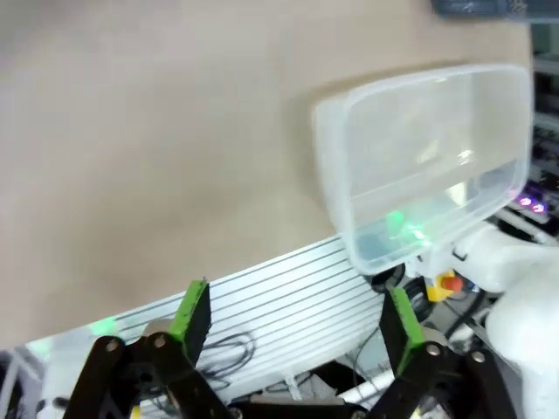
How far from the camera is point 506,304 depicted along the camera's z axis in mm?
397

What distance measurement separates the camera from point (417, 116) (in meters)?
0.40

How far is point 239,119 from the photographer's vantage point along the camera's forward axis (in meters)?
0.33

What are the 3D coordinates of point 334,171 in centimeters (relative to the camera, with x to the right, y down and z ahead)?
(4.9, -3.8, 28.2)

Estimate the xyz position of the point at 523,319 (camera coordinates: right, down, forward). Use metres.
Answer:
(0.367, 0.160, 0.357)

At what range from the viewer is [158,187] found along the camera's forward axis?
0.33 metres

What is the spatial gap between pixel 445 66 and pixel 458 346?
0.78 meters

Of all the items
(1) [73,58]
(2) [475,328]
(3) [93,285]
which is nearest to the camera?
(1) [73,58]

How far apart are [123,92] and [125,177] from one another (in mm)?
93

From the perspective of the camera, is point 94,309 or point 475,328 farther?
point 475,328

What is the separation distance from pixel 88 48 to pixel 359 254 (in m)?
0.36

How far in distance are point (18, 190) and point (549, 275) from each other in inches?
29.22

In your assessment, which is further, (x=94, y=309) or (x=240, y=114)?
(x=94, y=309)

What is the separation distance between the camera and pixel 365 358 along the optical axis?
819 millimetres

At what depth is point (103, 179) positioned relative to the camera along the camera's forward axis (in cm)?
31.0

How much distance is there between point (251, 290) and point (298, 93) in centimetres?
39.9

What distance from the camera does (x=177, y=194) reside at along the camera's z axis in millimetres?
344

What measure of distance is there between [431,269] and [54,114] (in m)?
0.70

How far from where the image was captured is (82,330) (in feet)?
1.68

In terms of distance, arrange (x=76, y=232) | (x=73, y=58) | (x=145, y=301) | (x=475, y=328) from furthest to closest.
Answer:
1. (x=475, y=328)
2. (x=145, y=301)
3. (x=76, y=232)
4. (x=73, y=58)

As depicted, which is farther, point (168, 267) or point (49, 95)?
point (168, 267)

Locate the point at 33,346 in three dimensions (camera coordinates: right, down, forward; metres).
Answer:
(-0.517, 0.280, 0.478)

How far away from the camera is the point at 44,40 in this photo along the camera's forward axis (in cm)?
22.8
